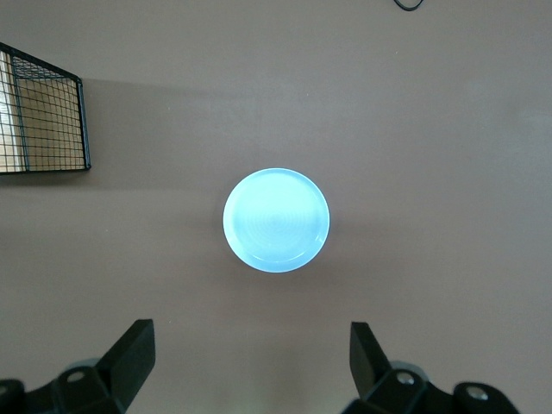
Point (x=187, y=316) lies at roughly 25 in from the camera.
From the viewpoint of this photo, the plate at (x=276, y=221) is 24 in away.
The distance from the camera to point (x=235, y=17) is 22 in.
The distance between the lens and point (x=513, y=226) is 24 in.
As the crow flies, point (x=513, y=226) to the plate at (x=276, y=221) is 17 in.
